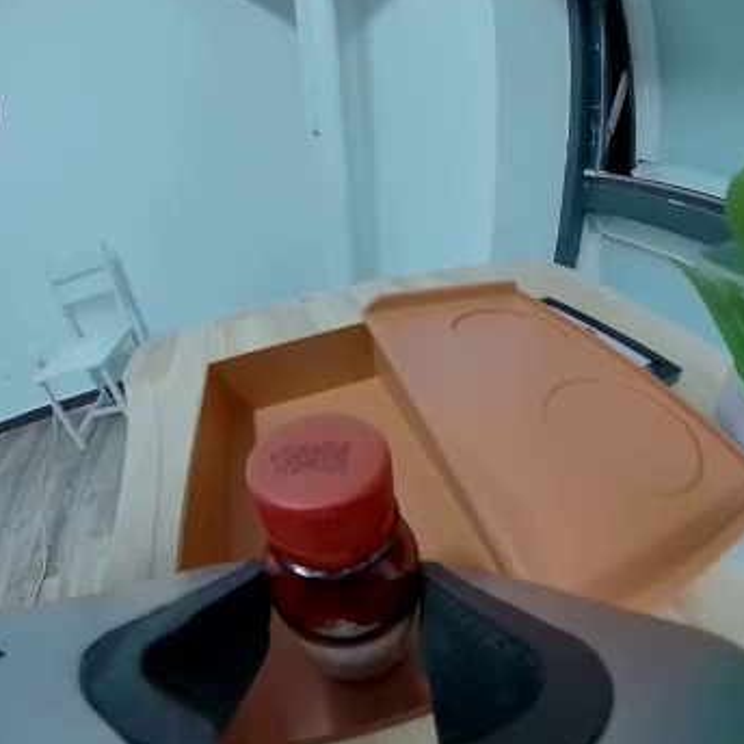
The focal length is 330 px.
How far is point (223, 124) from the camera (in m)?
1.160
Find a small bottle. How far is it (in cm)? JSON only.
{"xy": [342, 563], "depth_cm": 8.2}
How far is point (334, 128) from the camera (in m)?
0.997
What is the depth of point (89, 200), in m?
1.152
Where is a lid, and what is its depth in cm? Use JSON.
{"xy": [319, 476], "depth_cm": 7.5}
